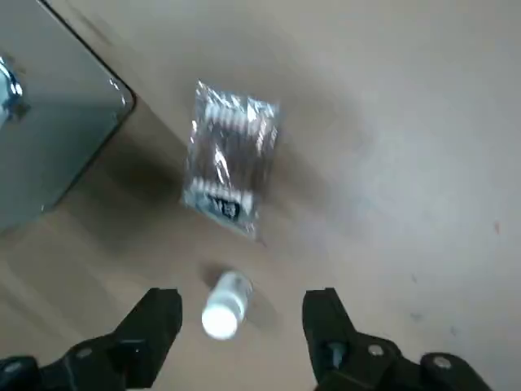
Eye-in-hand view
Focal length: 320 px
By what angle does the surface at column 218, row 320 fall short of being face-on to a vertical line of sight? 9°
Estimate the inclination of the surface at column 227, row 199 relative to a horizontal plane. 5°
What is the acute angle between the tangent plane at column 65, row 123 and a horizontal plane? 90°
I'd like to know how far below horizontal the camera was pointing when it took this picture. 74°
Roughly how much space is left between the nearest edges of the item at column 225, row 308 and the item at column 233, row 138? 4 cm
